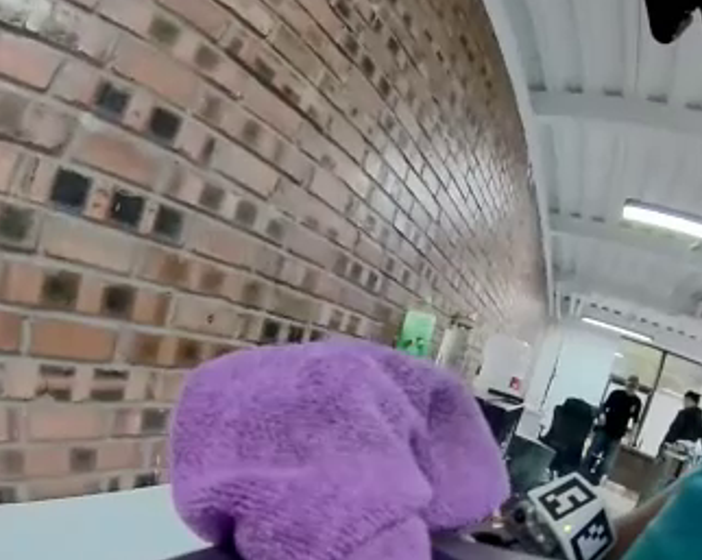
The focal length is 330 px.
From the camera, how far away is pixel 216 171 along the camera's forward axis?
1.585ft

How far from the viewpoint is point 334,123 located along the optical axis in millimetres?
659

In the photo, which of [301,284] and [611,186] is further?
[611,186]

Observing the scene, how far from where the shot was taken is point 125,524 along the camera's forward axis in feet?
1.047

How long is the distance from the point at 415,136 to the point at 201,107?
605 mm

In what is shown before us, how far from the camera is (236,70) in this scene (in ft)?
1.569

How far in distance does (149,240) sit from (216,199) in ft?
0.400

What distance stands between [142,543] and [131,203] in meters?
0.462

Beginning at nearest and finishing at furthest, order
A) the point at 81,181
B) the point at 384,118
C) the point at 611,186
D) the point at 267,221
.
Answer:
the point at 81,181 < the point at 267,221 < the point at 384,118 < the point at 611,186

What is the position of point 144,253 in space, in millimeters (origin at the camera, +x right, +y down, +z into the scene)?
(-277, -47, 412)

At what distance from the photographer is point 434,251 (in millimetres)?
1115

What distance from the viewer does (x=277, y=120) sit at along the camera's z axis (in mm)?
555

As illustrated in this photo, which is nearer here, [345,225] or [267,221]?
[267,221]

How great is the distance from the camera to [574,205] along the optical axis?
2.989 meters

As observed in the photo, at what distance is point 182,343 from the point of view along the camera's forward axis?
0.467 meters

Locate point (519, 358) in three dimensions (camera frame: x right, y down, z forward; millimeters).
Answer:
(832, 351, 1495)

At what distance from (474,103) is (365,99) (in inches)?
26.39

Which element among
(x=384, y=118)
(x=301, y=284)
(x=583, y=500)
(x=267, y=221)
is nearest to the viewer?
(x=583, y=500)

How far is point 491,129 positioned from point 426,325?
94.5 centimetres

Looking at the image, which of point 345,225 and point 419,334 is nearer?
point 345,225

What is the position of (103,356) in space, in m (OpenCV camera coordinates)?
(-0.335, 0.087, 0.372)

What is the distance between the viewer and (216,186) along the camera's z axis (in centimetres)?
48.8

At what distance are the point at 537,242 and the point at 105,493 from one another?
3139 mm
